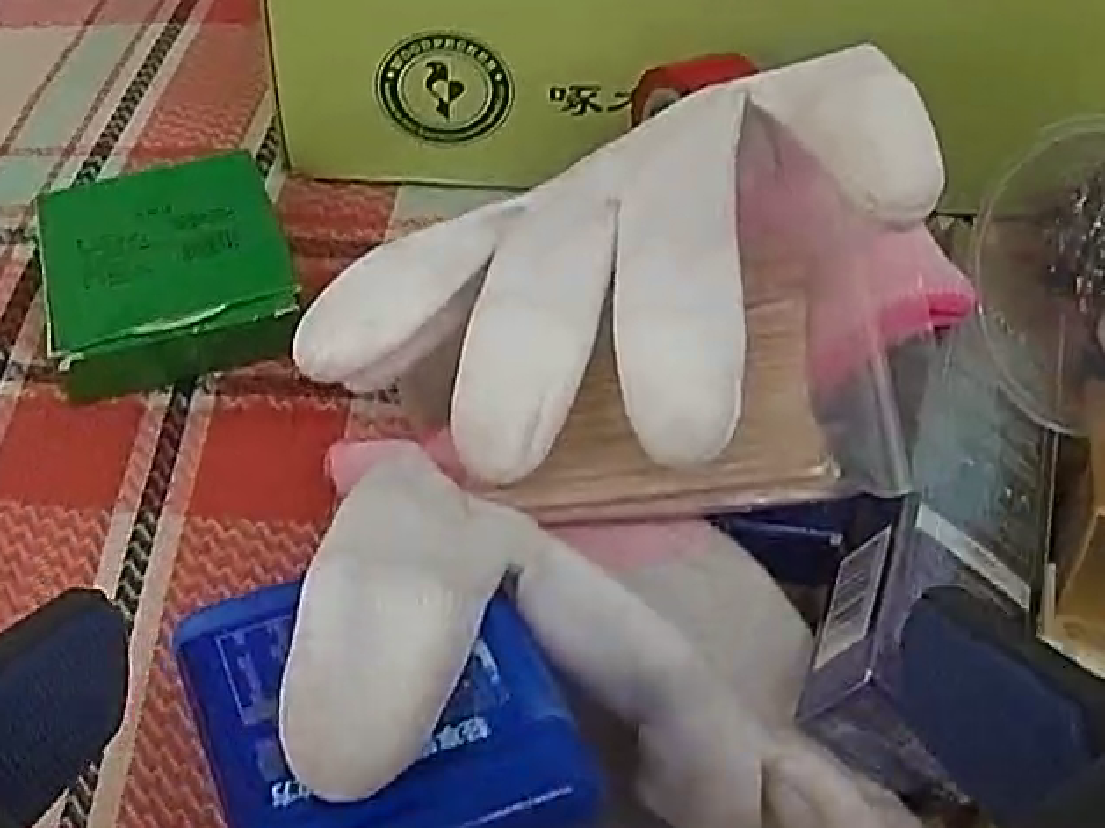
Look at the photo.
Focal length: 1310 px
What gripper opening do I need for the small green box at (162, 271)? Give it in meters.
0.062 meters

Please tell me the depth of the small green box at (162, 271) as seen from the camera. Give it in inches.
12.3 inches

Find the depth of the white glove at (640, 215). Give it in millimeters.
268 millimeters

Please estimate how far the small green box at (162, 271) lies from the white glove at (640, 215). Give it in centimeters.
12.1 centimeters

